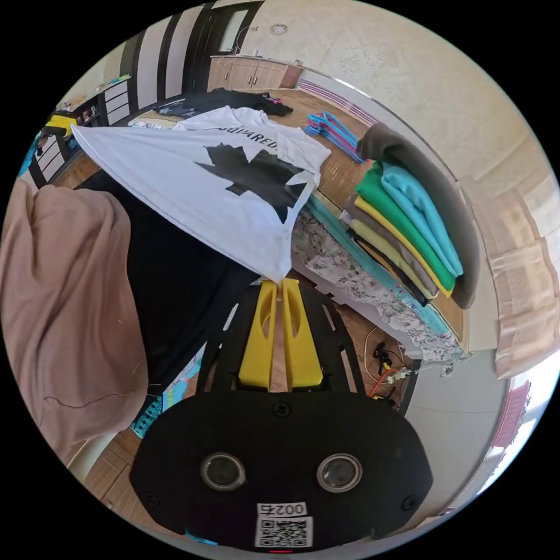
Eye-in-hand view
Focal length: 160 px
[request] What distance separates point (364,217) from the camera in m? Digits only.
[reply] 0.320
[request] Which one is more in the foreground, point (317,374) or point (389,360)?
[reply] point (317,374)
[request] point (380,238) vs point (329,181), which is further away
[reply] point (329,181)
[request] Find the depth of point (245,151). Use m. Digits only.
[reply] 0.357
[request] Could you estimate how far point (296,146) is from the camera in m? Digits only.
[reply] 0.435
